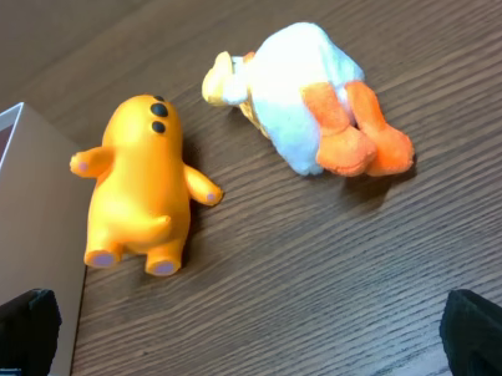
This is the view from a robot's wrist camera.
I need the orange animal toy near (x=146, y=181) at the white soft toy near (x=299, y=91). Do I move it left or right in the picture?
right

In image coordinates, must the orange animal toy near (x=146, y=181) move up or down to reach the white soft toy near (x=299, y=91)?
up

